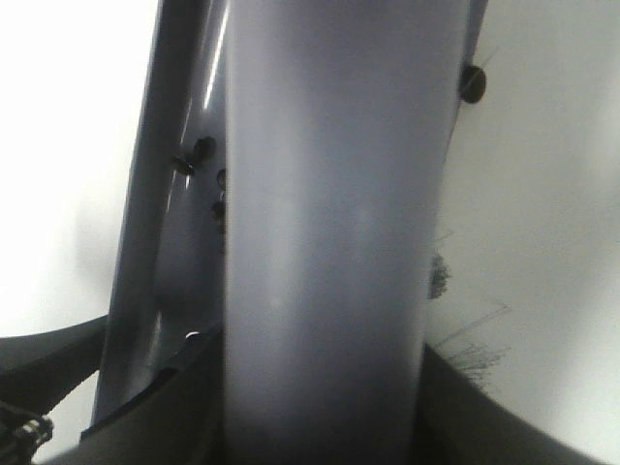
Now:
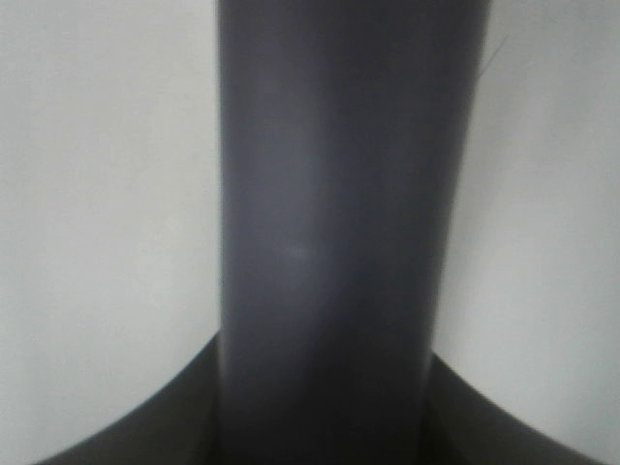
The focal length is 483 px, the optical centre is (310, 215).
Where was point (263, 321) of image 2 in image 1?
moved
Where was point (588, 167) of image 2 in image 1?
out of view
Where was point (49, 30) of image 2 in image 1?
out of view
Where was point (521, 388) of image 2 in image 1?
out of view
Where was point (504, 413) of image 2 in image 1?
on the gripper
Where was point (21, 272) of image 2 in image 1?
out of view
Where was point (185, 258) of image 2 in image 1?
out of view
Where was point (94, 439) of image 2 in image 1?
on the gripper
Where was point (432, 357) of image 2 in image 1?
on the gripper
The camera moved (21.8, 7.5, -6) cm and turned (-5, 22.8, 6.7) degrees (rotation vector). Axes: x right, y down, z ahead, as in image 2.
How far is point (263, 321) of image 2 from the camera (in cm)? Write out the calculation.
Same point in image 1: it moved, so can't triangulate
Depth ≈ 7.6 cm
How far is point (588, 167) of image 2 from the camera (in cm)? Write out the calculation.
Same point in image 1: out of view, so can't triangulate
Depth ≈ 21.4 cm
